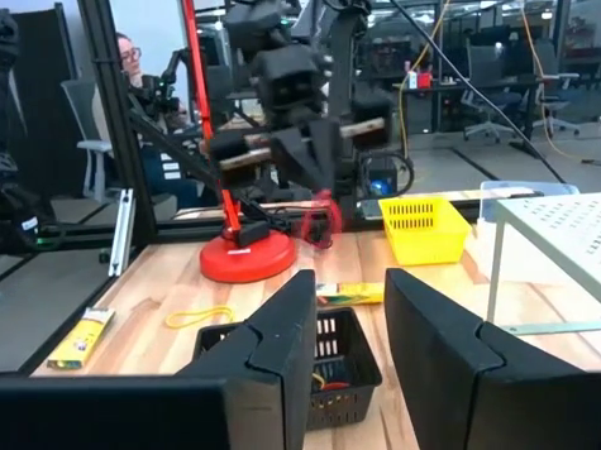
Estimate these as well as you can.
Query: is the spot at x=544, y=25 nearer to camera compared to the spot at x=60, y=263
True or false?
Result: false
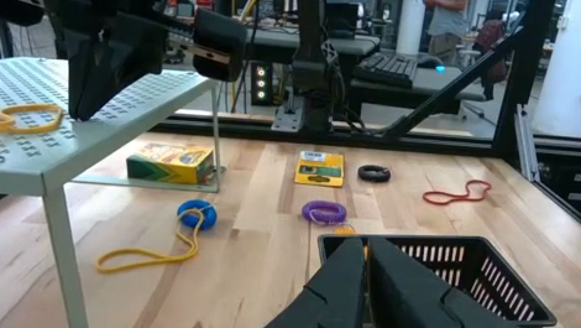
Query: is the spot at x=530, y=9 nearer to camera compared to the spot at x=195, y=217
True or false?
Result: false
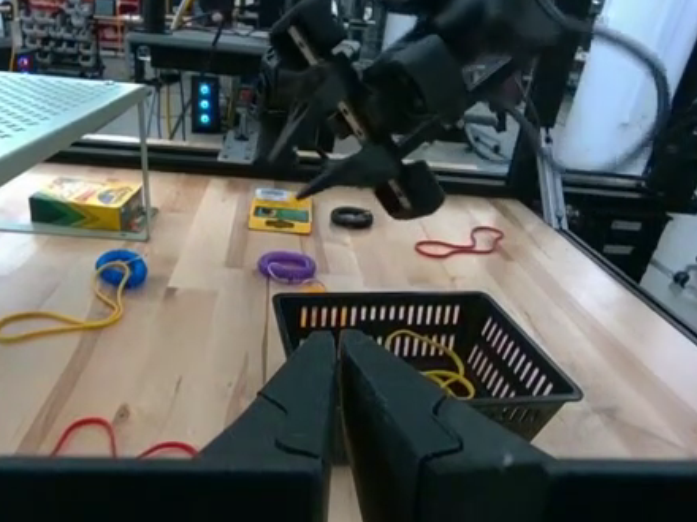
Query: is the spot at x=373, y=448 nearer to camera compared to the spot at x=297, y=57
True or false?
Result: true
